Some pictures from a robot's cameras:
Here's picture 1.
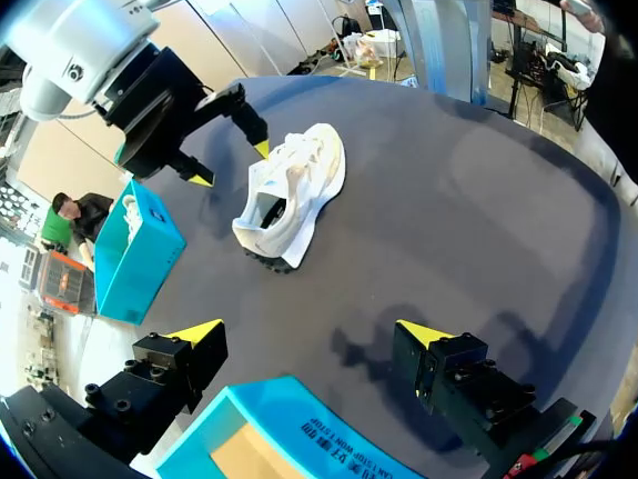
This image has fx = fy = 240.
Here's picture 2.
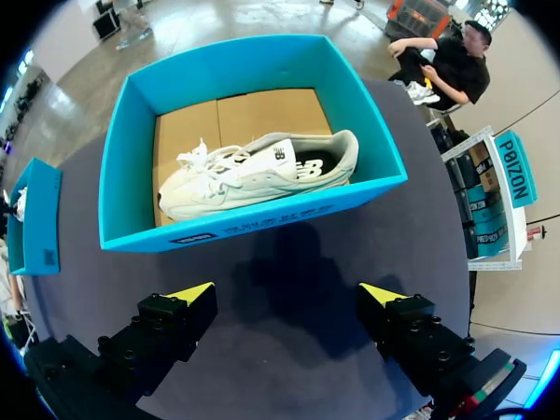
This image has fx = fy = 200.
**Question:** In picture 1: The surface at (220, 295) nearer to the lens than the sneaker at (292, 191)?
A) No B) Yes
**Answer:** A

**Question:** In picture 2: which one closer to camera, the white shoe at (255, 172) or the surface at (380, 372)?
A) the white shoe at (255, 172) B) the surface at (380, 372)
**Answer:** A

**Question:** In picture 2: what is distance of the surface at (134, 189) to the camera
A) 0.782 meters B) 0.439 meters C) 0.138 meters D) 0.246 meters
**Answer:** D

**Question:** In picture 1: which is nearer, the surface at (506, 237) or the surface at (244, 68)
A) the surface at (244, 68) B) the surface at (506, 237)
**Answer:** B

